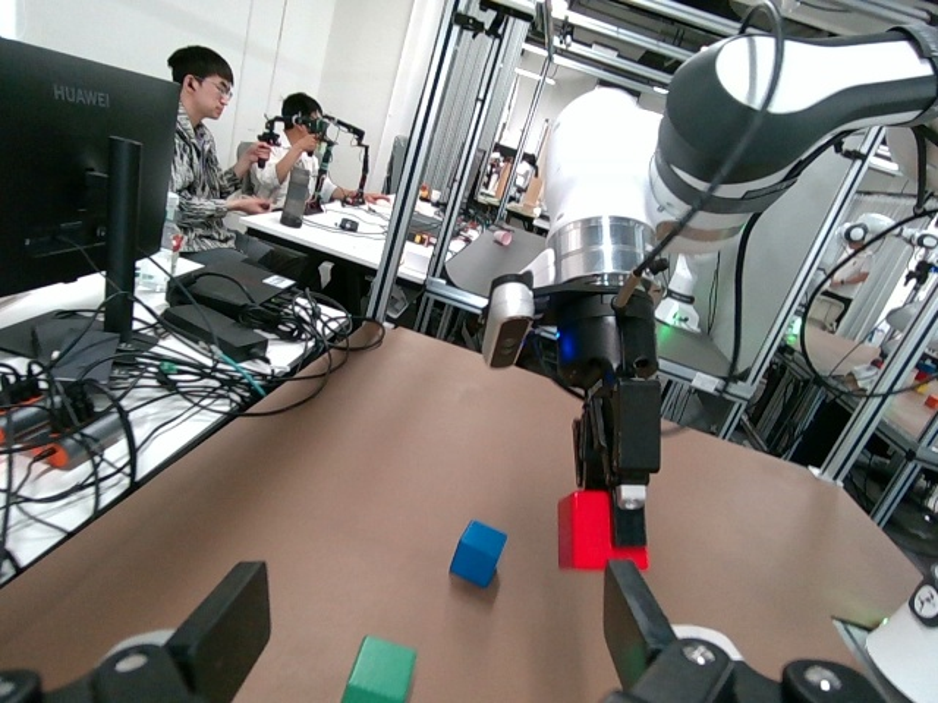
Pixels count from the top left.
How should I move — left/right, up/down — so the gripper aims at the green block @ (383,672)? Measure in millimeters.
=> 65 mm to the left, 225 mm down
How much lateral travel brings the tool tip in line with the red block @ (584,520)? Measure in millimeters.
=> 95 mm to the right
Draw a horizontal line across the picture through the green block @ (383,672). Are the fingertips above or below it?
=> above
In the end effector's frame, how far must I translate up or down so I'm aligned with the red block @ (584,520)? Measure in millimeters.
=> 87 mm down
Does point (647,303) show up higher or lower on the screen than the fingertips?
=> higher
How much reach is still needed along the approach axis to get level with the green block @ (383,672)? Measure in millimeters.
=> 284 mm
